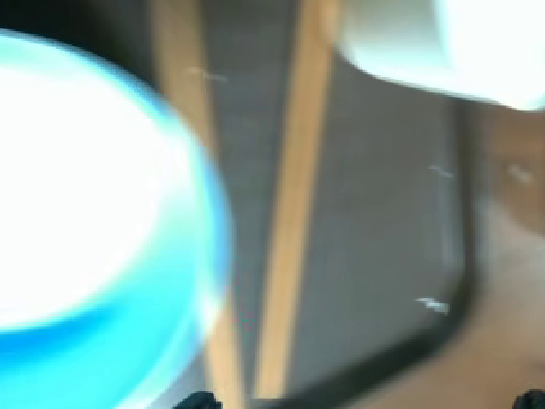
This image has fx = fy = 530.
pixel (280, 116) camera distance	229 millimeters
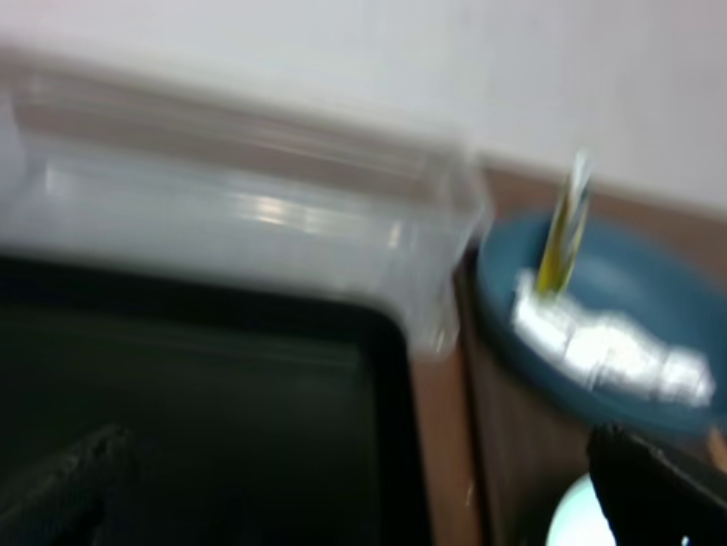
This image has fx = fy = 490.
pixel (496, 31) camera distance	511 millimeters
